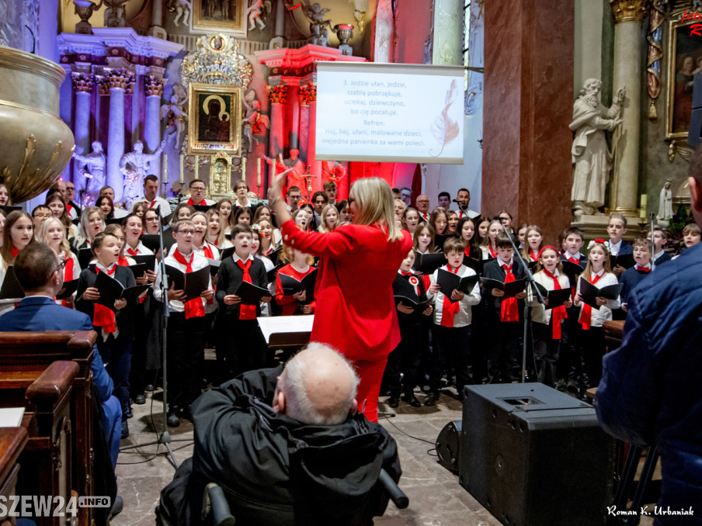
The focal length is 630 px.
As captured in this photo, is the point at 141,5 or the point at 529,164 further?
the point at 141,5

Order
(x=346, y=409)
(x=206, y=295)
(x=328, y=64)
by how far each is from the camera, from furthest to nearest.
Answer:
(x=328, y=64), (x=206, y=295), (x=346, y=409)

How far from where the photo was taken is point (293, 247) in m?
2.88

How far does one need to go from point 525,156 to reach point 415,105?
1.55 meters

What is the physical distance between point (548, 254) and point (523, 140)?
7.56ft

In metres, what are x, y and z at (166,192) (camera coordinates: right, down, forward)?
(-4.58, -1.77, 15.60)

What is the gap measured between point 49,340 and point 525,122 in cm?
628

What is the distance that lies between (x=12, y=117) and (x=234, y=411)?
4510 millimetres

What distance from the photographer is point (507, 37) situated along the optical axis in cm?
775

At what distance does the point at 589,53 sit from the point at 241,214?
4.90 m

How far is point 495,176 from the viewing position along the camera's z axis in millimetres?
7947

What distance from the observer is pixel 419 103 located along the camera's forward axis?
6.92 meters

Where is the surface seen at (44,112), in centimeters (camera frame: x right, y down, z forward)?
(-276, -135, 565)

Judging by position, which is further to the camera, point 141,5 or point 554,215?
point 141,5

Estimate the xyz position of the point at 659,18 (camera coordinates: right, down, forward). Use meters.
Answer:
(4.04, -3.20, 8.26)

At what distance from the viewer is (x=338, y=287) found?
2996mm

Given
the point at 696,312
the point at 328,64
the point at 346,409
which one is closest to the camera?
the point at 696,312

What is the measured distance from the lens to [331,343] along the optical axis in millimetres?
2941

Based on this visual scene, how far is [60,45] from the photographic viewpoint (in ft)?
48.0

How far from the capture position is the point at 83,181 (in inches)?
570

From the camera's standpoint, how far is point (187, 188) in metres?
15.3

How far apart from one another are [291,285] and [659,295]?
3.66 metres

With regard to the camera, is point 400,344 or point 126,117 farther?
point 126,117
